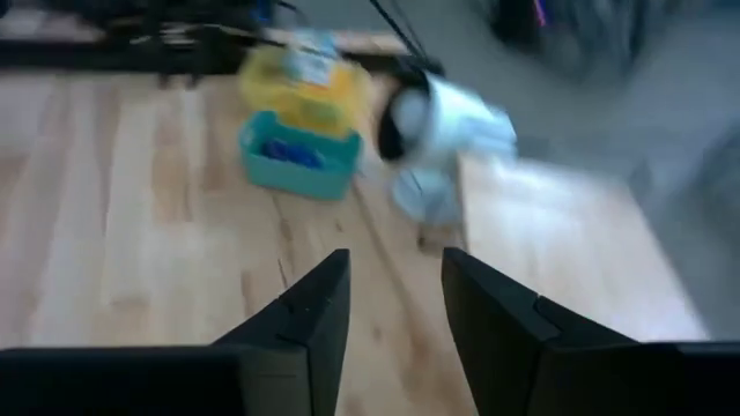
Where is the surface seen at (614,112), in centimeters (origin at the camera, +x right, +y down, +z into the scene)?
(178.6, -67.8, 269.0)

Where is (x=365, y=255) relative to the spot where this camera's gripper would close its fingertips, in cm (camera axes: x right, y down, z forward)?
(-1.3, 4.3, 35.5)

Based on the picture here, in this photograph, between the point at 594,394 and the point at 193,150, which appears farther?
the point at 193,150

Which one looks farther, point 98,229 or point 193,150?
point 193,150

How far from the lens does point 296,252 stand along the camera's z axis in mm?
446

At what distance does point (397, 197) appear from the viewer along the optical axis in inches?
20.90

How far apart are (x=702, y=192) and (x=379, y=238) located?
2.61m

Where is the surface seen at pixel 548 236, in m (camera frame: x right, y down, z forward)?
(0.167, 0.028, 0.344)

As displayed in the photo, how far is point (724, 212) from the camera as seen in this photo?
6.884 ft

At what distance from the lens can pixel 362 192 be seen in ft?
1.76

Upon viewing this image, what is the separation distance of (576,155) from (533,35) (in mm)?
1477

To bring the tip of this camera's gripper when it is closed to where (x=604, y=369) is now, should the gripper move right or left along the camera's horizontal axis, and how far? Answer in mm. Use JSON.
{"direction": "right", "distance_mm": 19}

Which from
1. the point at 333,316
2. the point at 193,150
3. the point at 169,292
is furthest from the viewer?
the point at 193,150

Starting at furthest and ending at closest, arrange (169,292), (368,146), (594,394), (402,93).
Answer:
(368,146) → (402,93) → (169,292) → (594,394)

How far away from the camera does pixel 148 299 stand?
37.3 centimetres

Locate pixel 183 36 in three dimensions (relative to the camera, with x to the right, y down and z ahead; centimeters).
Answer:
(-23.8, -22.0, 48.2)

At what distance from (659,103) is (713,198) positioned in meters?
1.12

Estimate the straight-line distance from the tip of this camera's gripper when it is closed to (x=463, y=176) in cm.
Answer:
28.5

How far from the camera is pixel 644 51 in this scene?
2963 mm

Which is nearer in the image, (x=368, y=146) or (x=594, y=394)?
(x=594, y=394)

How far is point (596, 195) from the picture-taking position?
1.298 ft

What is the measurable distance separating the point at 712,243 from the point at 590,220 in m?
2.18

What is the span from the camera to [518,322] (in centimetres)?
6.5

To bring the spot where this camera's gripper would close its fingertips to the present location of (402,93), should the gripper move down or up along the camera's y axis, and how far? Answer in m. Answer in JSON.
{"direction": "up", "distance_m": 0.155}

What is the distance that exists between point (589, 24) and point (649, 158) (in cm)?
129.3

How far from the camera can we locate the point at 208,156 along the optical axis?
0.52 m

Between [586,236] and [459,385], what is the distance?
0.19 metres
